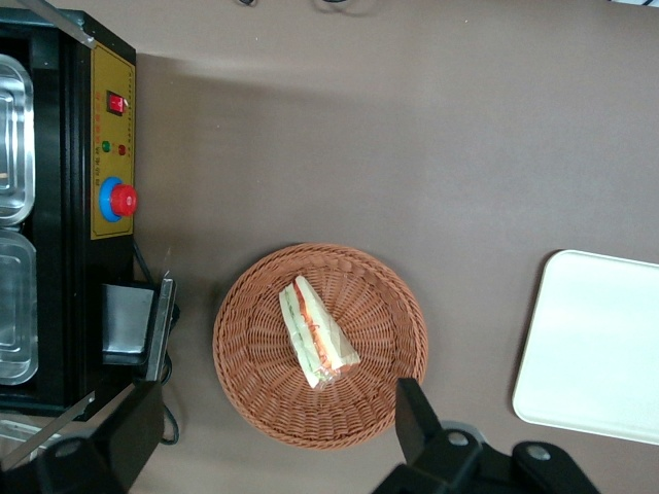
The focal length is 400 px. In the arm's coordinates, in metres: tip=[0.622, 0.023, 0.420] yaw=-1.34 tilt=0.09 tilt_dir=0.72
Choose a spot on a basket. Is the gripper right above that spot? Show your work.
Basket: at (369, 301)
Spot straight below the gripper: (334, 264)
Error right in the picture ≈ 0.049 m
Error up in the picture ≈ -0.055 m
Picture right, in the arm's axes = (cos(yaw), sin(yaw)) = (cos(-1.34), sin(-1.34)) = (0.229, -0.973)
Picture up, in the arm's axes = (-sin(yaw), cos(yaw)) = (0.973, 0.229)
Move = error right × picture right + error up × picture up = 0.049 × (0.229, -0.973) + (-0.055) × (0.973, 0.229) = (-0.042, -0.060) m
New position = tip + move = (0.622, 0.023) + (-0.042, -0.060) = (0.580, -0.037) m
Distance to move = √((-0.042)² + (-0.060)²) = 0.073 m
Lined up (within 0.02 m)? 0.073 ≥ 0.02, so no
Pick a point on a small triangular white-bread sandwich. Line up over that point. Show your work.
Small triangular white-bread sandwich: at (325, 354)
Spot straight below the gripper: (334, 264)
Error right in the picture ≈ -0.008 m
Error up in the picture ≈ -0.097 m
Picture right, in the arm's axes = (cos(yaw), sin(yaw)) = (cos(-1.34), sin(-1.34)) = (0.229, -0.973)
Picture up, in the arm's axes = (-sin(yaw), cos(yaw)) = (0.973, 0.229)
Move = error right × picture right + error up × picture up = -0.008 × (0.229, -0.973) + (-0.097) × (0.973, 0.229) = (-0.096, -0.014) m
New position = tip + move = (0.622, 0.023) + (-0.096, -0.014) = (0.526, 0.009) m
Distance to move = √((-0.096)² + (-0.014)²) = 0.097 m
Lined up already (within 0.02 m)? 0.097 ≥ 0.02, so no
